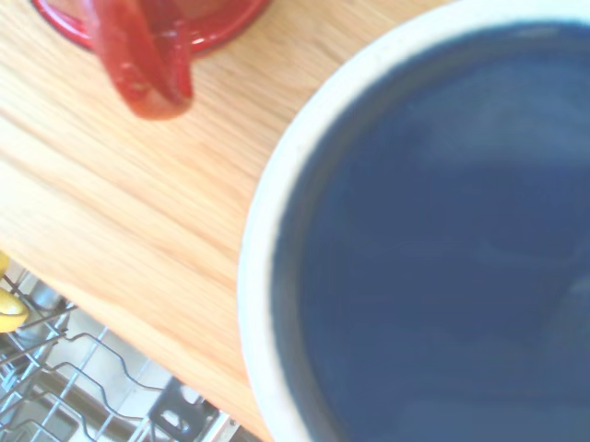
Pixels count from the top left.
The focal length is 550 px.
[request] Depth estimate for pixel (304, 85), please. Roughly is fine. Don't use digits.
[reply] Sixteen centimetres.
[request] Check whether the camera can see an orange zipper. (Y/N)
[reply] N.
